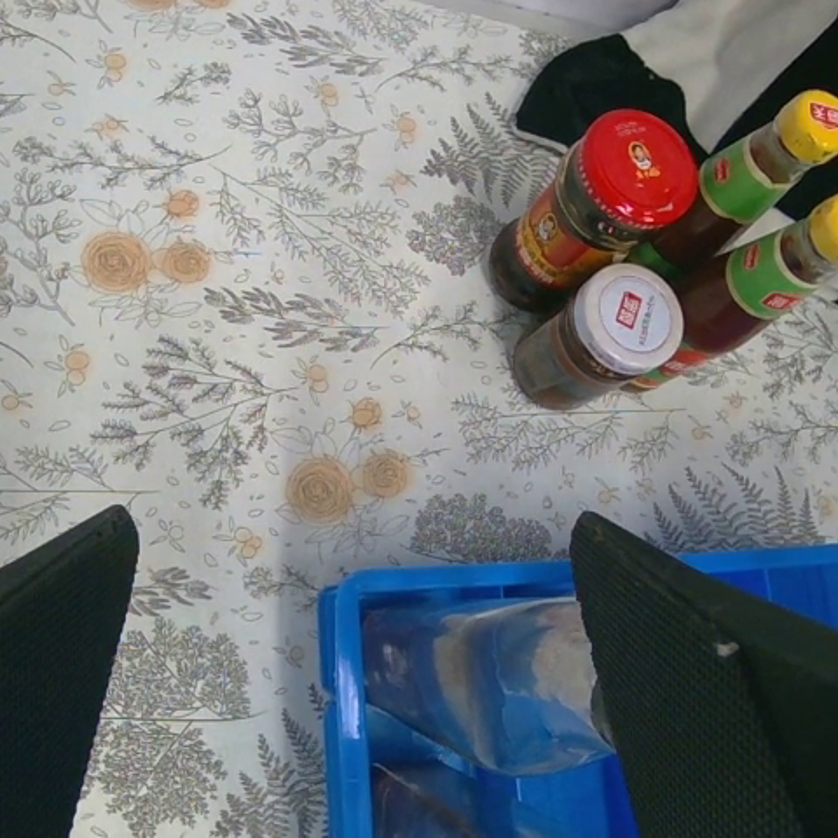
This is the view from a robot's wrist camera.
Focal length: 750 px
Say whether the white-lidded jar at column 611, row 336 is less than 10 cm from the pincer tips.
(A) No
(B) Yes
A
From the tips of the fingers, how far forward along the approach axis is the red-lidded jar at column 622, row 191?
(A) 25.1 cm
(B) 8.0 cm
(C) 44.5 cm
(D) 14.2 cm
A
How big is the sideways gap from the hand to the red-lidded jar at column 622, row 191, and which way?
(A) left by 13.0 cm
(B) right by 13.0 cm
B
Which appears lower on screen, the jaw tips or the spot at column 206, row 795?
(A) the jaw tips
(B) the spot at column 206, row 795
B
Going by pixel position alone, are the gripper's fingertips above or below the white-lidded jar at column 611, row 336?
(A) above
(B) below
B
